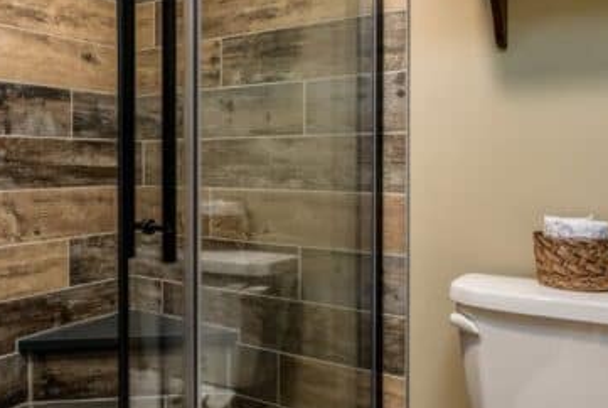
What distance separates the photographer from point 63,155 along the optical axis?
6.24 ft

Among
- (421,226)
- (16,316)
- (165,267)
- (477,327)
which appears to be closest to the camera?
(165,267)

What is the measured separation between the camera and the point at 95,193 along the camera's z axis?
2012 millimetres

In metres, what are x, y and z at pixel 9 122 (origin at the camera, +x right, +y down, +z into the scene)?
(-0.85, -0.24, 1.73)

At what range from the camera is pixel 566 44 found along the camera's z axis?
1.32 meters

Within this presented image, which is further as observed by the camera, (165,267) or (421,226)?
(421,226)

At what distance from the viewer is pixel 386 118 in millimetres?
1527

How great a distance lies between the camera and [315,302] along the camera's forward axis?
137 centimetres

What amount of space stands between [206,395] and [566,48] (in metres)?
0.99

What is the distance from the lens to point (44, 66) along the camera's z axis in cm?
183

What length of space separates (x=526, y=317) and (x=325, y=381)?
18.0 inches

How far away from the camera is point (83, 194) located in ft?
6.48

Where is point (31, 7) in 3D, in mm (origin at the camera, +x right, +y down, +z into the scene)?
(-814, -584, 1777)

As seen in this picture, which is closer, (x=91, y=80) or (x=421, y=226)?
(x=421, y=226)

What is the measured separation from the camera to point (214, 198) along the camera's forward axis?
3.43 ft

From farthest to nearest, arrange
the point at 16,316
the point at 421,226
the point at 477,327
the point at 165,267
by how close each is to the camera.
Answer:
the point at 16,316 → the point at 421,226 → the point at 477,327 → the point at 165,267

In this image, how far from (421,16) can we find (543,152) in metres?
0.41

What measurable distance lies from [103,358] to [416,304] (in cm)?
96

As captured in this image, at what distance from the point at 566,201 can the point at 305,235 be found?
54 centimetres

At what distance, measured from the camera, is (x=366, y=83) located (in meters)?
1.50

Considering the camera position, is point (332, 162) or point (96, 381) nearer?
point (332, 162)

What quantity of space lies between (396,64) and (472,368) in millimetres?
700

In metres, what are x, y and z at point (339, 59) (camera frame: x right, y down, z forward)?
(0.08, -0.33, 1.40)
